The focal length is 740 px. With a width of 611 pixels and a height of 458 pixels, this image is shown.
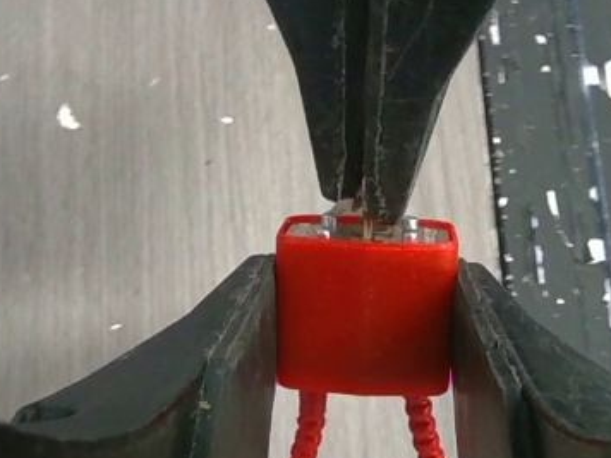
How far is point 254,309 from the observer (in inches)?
4.75

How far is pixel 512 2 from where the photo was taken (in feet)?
1.239

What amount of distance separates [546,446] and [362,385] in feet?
0.245

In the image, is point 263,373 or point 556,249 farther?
point 556,249

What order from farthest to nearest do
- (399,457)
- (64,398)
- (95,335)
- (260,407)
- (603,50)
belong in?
(603,50) > (399,457) > (95,335) > (260,407) > (64,398)

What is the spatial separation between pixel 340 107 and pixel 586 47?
32.5 cm

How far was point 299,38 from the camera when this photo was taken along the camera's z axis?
0.098 metres

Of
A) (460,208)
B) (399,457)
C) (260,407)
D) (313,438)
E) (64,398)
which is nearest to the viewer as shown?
(64,398)

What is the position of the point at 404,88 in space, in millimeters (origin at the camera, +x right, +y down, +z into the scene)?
(14, -19, 100)

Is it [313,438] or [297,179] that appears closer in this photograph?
[313,438]

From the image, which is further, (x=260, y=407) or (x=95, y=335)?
(x=95, y=335)

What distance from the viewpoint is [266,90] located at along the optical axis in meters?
0.326

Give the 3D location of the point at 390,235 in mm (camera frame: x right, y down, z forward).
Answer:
(16, 1, 134)

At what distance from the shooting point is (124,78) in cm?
30.7

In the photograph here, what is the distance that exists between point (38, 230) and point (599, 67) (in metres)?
0.292

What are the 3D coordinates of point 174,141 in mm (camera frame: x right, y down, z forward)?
(-53, -36, 309)

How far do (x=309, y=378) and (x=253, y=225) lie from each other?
17.7cm

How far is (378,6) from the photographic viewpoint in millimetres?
88

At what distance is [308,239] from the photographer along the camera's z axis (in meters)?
0.133

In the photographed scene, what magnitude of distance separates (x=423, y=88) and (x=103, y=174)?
0.721ft

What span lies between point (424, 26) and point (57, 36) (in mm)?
246

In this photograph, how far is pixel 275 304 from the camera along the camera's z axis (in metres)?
0.137

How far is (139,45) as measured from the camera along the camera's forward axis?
311mm
